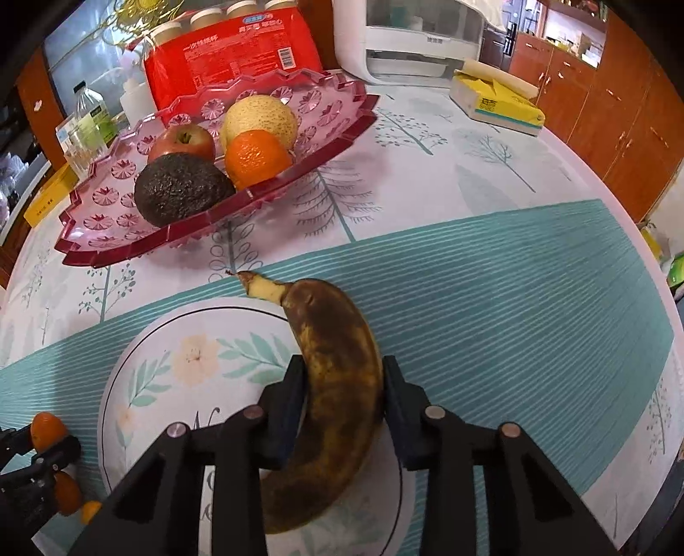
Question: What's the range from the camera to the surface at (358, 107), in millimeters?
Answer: Estimated at 143 mm.

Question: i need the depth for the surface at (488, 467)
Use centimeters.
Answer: Close to 6.1 cm.

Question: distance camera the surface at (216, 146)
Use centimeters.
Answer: 22.5 cm or so.

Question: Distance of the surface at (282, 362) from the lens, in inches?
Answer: It's about 5.2 in away.

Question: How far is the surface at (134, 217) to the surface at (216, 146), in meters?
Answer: Roughly 0.119 m.

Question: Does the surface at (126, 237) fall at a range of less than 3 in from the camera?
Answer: No

